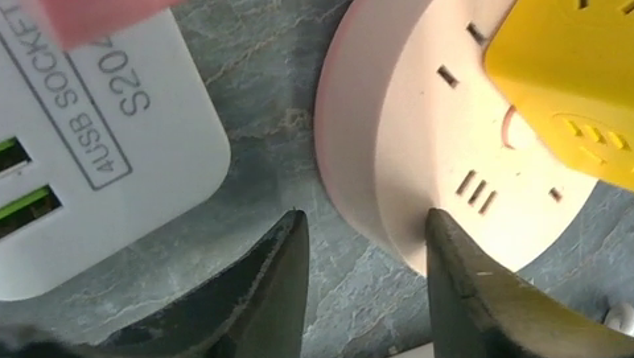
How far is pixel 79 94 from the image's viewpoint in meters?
0.094

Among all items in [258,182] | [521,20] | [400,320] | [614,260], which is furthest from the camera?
[614,260]

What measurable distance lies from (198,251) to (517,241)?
0.306 feet

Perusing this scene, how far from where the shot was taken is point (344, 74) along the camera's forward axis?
5.53 inches

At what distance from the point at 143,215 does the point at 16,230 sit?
20 millimetres

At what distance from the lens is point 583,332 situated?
72mm

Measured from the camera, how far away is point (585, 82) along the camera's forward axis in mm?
113

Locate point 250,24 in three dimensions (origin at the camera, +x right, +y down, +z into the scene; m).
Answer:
(-0.016, -0.037, 0.136)

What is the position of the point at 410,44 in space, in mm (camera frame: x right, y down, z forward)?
(21, -31, 127)

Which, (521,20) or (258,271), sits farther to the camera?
(521,20)

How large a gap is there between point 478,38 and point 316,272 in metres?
0.083

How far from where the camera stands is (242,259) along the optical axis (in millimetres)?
111

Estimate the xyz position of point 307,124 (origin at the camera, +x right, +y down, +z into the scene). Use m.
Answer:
(-0.002, -0.015, 0.154)

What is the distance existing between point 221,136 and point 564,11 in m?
0.081

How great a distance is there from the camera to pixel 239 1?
0.133m

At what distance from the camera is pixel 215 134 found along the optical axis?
0.355 ft

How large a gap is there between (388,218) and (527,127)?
0.157 feet

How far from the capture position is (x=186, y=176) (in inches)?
4.27

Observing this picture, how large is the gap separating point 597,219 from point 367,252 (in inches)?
5.10

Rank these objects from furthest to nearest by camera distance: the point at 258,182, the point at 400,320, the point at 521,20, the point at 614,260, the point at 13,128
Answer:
the point at 614,260 > the point at 400,320 > the point at 258,182 > the point at 521,20 > the point at 13,128

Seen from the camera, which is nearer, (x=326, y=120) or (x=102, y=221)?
(x=102, y=221)

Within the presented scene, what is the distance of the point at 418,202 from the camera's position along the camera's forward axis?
144 millimetres

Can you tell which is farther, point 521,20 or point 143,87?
point 521,20
